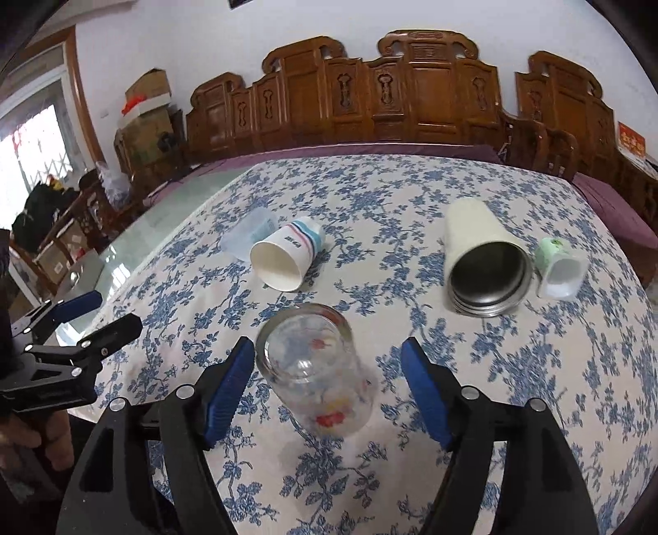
**Question:** Work out how far pixel (271, 87) is from the camera's viewpoint.
**Answer:** 1.180m.

**Question:** Work out how far pixel (530, 279) is from the camera's viewpoint.
**Answer:** 0.183m.

**Question:** Work out how far pixel (121, 345) is from the camera's viewpoint.
**Answer:** 0.121m.

**Question:** Work out how far pixel (341, 392) is from the camera's viewpoint.
**Answer:** 0.127m.

**Question:** Work out how far pixel (391, 175) is from the camera's viewpoint.
**Answer:** 0.511m.

**Question:** Work out how far pixel (160, 248) is from the camera's viewpoint.
**Answer:** 0.468m.

**Question:** Give me the direct distance from pixel (121, 345) to pixel (341, 392).
**Answer:** 0.144m.

**Question:** Tell me the distance between the camera and pixel (270, 105).
**Answer:** 1.246m.

